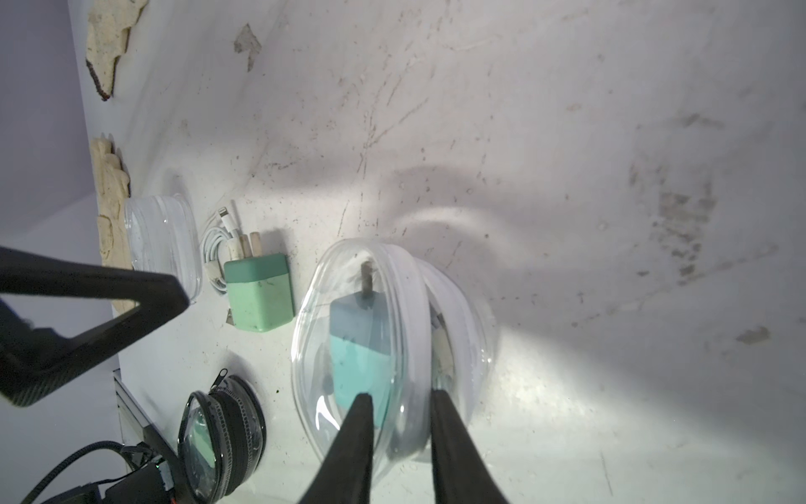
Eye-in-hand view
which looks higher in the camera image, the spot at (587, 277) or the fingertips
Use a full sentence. In the camera image, the spot at (587, 277) appears higher than the fingertips.
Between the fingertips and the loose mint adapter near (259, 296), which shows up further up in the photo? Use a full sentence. In the photo, the loose mint adapter near (259, 296) appears further up.
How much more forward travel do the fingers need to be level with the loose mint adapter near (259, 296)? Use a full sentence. The approach depth from the fingertips to the loose mint adapter near (259, 296) is about 8.4 cm.
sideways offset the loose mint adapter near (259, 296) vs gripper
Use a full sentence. The left-right offset of the loose mint adapter near (259, 296) with respect to the end effector is 8.9 cm to the left.
